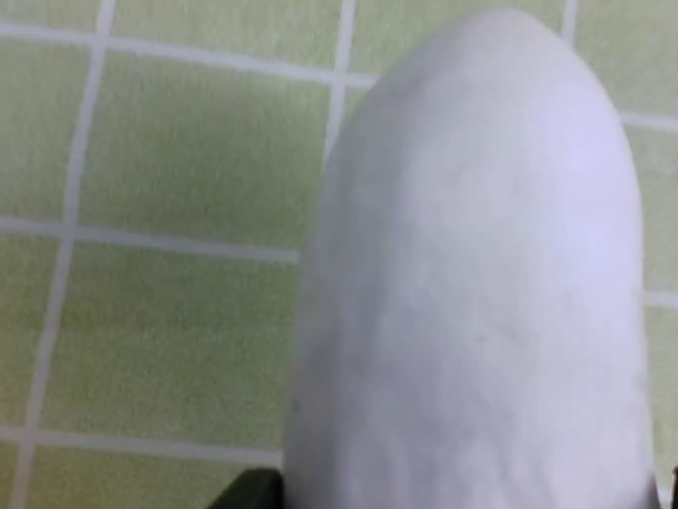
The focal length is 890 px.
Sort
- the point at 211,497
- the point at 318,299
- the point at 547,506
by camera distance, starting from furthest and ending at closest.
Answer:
the point at 211,497, the point at 318,299, the point at 547,506

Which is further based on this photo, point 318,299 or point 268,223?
point 268,223

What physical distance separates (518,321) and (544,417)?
0.036ft

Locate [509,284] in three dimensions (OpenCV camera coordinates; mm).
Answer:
(19, 3, 97)

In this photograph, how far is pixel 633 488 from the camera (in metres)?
0.095

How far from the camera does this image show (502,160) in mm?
104

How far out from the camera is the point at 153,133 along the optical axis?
18.6cm

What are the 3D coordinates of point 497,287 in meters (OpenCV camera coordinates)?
(0.017, 0.004, 0.097)

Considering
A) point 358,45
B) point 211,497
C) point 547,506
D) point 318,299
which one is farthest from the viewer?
point 358,45

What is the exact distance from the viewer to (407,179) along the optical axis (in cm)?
10.5

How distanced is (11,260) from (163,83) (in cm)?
4.6

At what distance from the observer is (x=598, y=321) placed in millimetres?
99

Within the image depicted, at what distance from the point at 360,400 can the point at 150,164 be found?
0.330 ft

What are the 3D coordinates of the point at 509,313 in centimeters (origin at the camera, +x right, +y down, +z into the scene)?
(1.9, 0.6, 9.6)

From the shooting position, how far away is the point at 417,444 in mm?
93

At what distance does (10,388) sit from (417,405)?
0.105m

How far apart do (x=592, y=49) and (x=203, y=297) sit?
9.8 cm

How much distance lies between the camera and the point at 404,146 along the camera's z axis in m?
0.108

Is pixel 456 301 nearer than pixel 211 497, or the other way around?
pixel 456 301

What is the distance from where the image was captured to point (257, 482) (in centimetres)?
11.2

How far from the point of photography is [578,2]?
0.636ft

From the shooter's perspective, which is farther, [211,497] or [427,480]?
[211,497]

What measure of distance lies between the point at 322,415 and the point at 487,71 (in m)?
0.047
